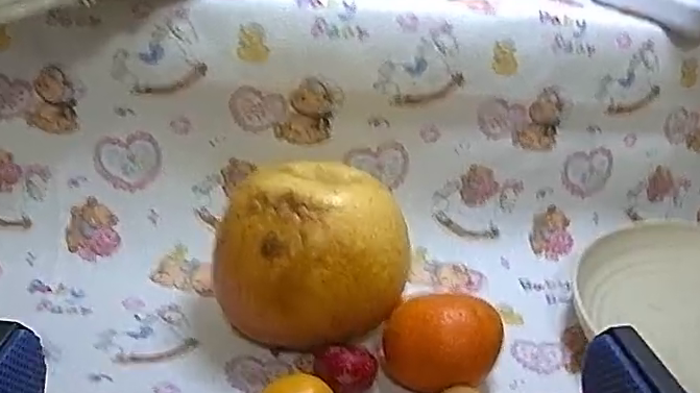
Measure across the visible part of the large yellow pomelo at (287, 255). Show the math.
Actual span ≈ 8.2 cm
Edge pixels: (214, 255), (410, 255)
Span in the image = 410 - 214 = 196 px
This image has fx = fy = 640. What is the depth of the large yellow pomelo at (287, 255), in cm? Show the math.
Depth = focal length * actual span / span in the image = 640 * 8.2 / 196 = 26.8 cm
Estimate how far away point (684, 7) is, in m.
0.320
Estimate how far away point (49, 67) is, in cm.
30.3
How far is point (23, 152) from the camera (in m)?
0.317
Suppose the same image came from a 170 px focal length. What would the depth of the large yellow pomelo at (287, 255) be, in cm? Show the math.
Depth = focal length * actual span / span in the image = 170 * 8.2 / 196 = 7.1 cm
